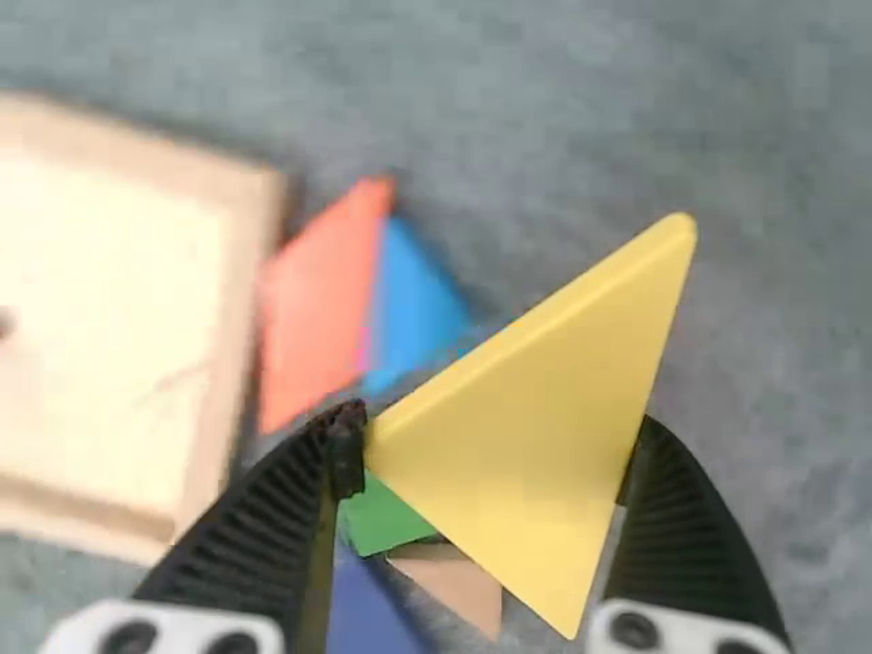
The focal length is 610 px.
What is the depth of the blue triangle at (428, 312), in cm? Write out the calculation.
Physical size ≈ 2.4 cm
Edges: (374, 305), (469, 319)
Size in pixels = √((469 - 374)² + (319 - 305)²) = 96 px
Distance = focal length · physical size / size in pixels = 610 · 2.4 / 96 = 15.2 cm
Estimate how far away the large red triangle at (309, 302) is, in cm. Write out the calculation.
Physical size ≈ 2.6 cm
Edges: (261, 294), (368, 313)
Size in pixels = √((368 - 261)² + (313 - 294)²) = 109 px
Distance = focal length · physical size / size in pixels = 610 · 2.6 / 109 = 14.6 cm
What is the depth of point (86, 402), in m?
0.166
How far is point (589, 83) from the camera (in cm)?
13.7
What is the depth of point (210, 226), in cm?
14.7
